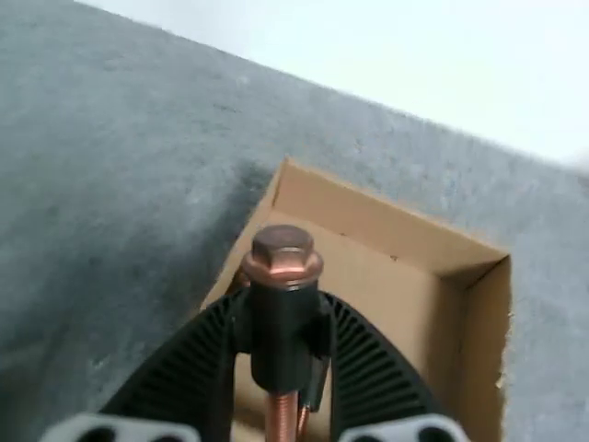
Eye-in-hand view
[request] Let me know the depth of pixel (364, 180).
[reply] 13.0 in
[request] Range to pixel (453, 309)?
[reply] 10.9 in
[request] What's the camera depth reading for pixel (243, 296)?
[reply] 4.7 in
